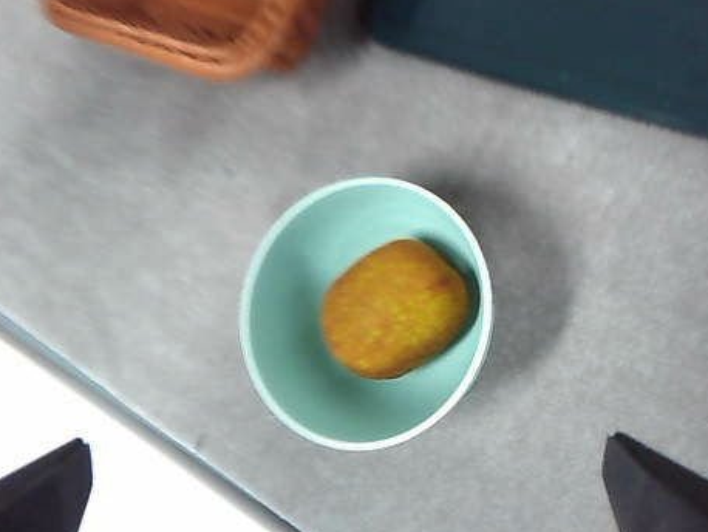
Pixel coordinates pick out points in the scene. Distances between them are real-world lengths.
Operator: Distance of pixel (189, 11) relative to pixel (620, 259)? Reply in plain English.
Robot: They're about 30.4 cm apart.
Operator: the depth at pixel (670, 228)? Reply in plain English.
Robot: Close to 30.8 cm.
Operator: Pixel (56, 170) further away than pixel (470, 177)?
Robot: yes
Operator: Quick one: depth of pixel (572, 201)? Reply in plain English.
Robot: Looks like 32.8 cm.
Operator: Tell me: pixel (620, 259) or pixel (189, 11), which is nearer the camera? Reply in plain English.
Robot: The nearer one is pixel (620, 259).
